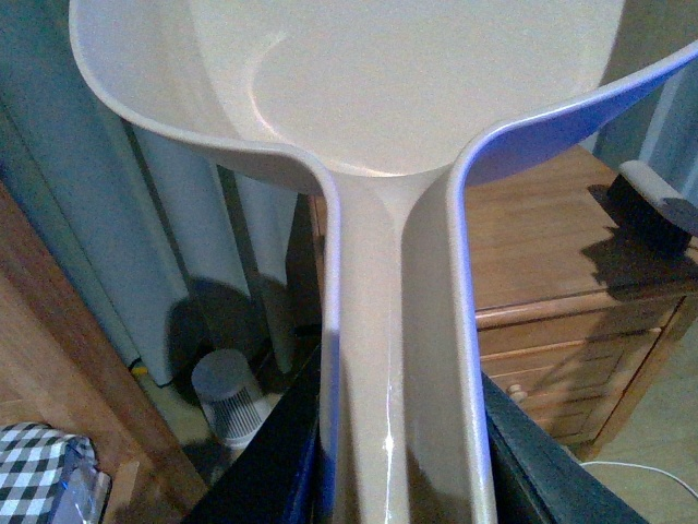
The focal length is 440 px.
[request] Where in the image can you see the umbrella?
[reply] Umbrella not found.
